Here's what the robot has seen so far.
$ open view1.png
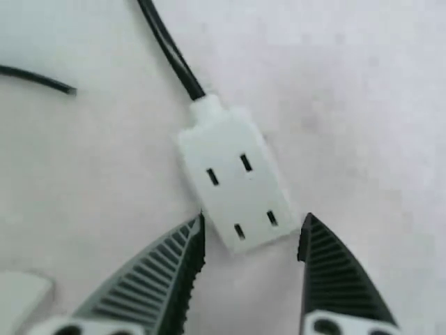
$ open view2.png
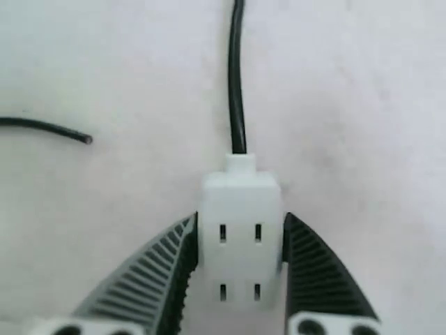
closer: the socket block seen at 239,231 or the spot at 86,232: the socket block seen at 239,231
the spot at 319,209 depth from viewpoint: 0.126 meters
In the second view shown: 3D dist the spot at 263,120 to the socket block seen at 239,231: 0.042 meters
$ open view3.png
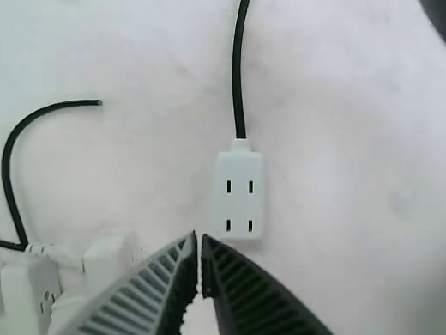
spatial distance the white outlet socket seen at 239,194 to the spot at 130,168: 0.062 meters
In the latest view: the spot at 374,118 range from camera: 0.201 meters
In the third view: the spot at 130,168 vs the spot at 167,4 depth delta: 0.028 meters
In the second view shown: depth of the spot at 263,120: 0.119 meters
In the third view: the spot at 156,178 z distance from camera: 0.217 meters
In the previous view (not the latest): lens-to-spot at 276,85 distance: 0.116 meters
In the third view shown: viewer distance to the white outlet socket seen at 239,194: 0.212 meters
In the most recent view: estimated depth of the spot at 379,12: 0.186 meters
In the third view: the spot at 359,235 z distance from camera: 0.222 meters
